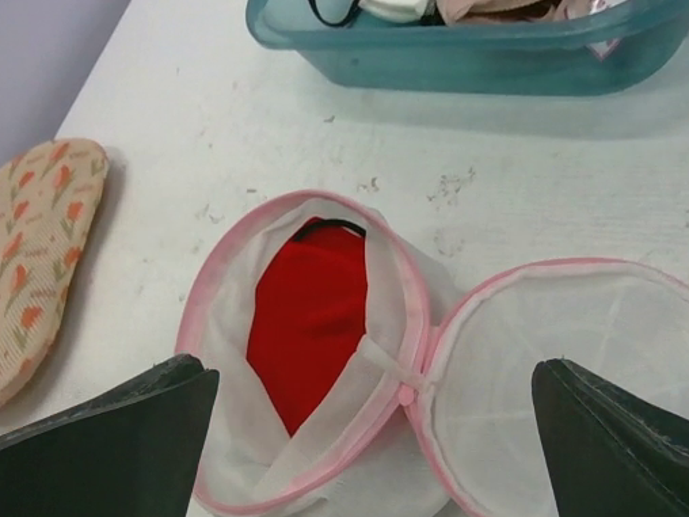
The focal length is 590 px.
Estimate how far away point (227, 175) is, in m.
0.546
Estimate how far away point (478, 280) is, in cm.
37.6
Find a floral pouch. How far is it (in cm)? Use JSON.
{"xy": [15, 269], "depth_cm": 54.9}
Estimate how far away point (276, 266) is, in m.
0.350
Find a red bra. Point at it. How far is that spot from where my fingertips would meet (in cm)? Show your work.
Where the fingertips would meet: pixel (370, 367), depth ≈ 14.9 cm
Red bra: pixel (311, 316), depth ≈ 35.2 cm
Ahead = object depth - fingertip depth = 35.2 - 14.9 = 20.3 cm
Right of the fingertips ≈ -3.9 cm
Down from the fingertips ≈ -0.5 cm
Distance = sqrt(ahead^2 + right^2 + down^2) = sqrt(20.3^2 + (-3.9)^2 + (-0.5)^2) = 20.7 cm
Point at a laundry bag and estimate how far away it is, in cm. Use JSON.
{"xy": [307, 364], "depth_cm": 34.0}
